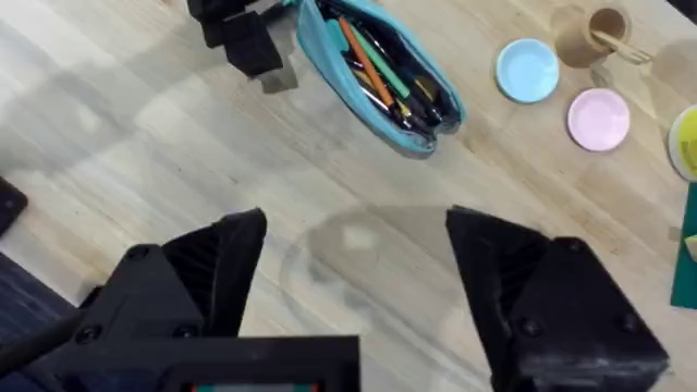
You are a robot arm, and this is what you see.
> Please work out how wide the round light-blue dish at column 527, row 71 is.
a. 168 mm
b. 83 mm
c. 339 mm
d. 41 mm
b
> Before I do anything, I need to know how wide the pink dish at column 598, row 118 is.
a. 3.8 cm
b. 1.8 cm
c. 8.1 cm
c
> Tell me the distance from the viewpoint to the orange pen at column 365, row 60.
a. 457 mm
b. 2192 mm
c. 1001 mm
a
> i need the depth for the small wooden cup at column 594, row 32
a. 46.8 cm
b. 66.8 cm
a
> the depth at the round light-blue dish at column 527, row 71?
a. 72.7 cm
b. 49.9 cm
b
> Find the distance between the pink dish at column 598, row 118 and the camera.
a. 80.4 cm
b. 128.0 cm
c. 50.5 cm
c
